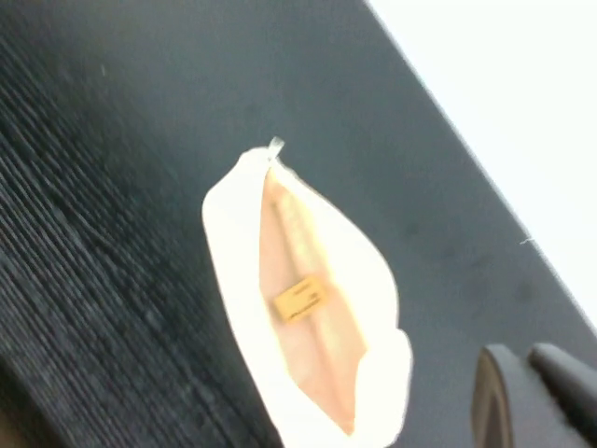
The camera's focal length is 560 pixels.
> Point to the pencil case, then give the depth in mm.
(234, 271), 348 millimetres
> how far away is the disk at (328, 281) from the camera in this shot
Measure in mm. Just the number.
disk not visible
> What distance separates the spot at (115, 21) from the camera? Measure in mm. Just the number.
393
> Let me check the distance from the spot at (34, 206) to the spot at (69, 347). Measure in mm. Just the number.
96
